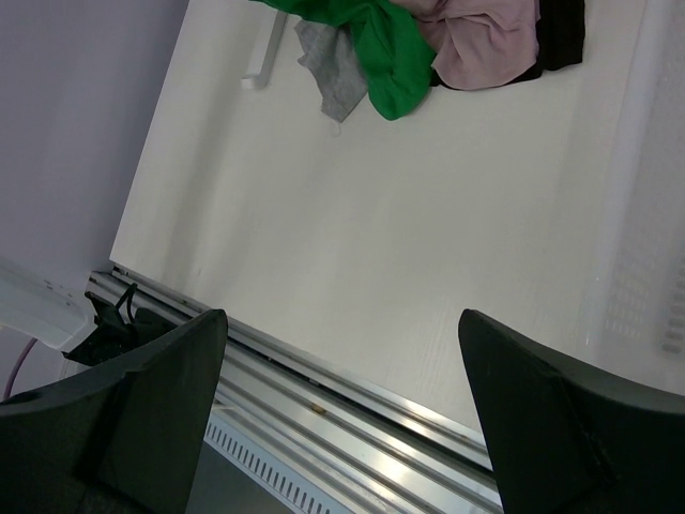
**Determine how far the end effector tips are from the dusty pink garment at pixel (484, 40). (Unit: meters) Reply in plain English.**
That's about 0.394 m.

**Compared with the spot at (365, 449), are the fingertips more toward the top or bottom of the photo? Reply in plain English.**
The fingertips are nearer the top of the photo than the spot at (365, 449).

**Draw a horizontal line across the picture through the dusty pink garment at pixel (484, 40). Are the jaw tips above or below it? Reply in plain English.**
In the picture, the jaw tips are below the dusty pink garment at pixel (484, 40).

